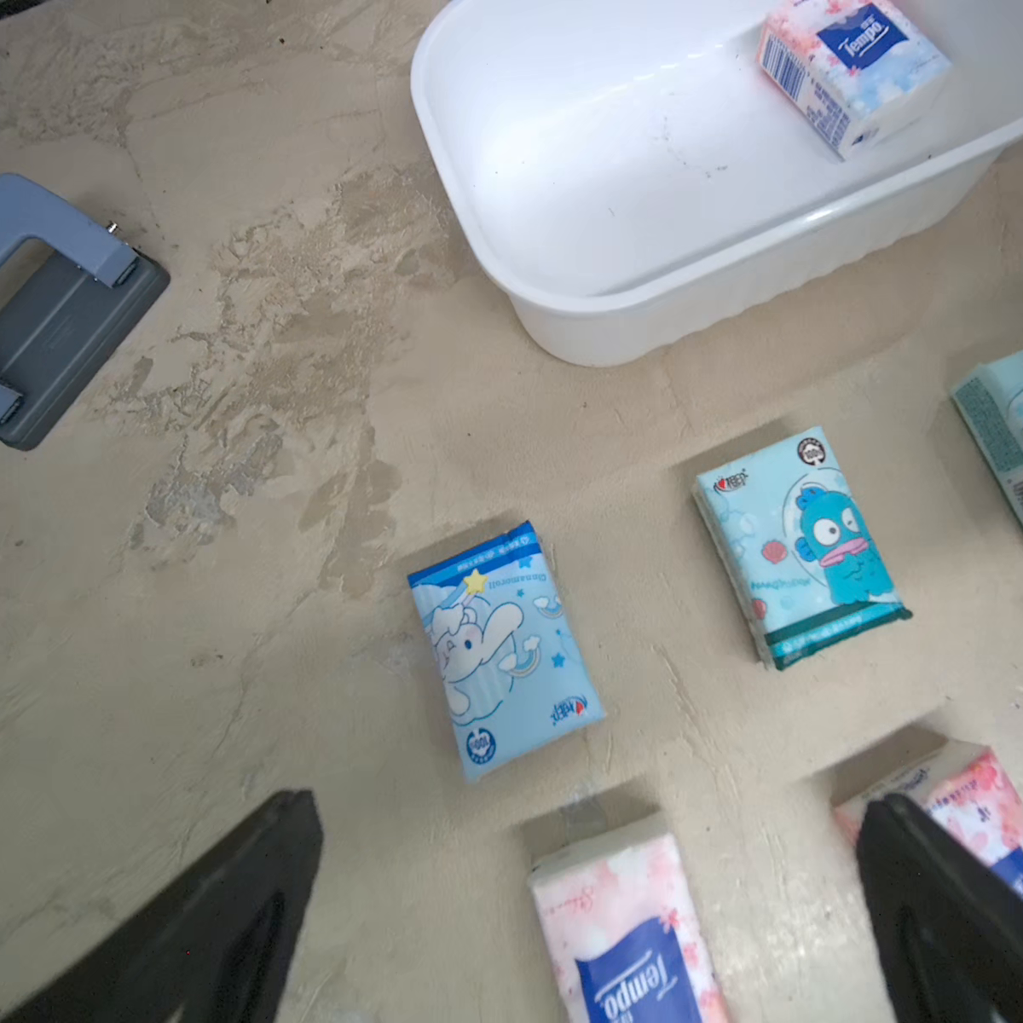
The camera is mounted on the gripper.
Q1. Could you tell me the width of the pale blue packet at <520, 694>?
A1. Approx. 1.9 inches

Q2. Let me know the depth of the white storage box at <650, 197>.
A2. Approx. 10.9 inches

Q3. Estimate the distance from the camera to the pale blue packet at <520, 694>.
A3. Approx. 7.7 inches

